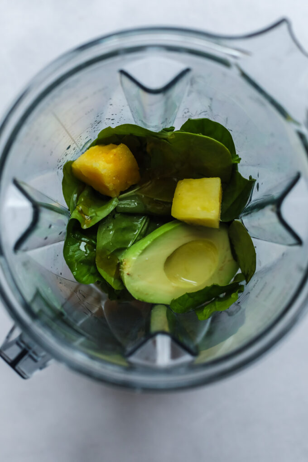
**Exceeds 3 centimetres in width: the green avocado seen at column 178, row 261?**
Yes

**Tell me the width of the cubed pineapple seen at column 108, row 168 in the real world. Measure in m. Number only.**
0.039

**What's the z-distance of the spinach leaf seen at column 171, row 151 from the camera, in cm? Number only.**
49.5

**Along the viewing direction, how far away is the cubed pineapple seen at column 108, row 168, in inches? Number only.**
19.3

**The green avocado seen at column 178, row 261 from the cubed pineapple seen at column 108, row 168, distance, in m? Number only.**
0.090

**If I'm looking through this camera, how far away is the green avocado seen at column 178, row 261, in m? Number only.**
0.498

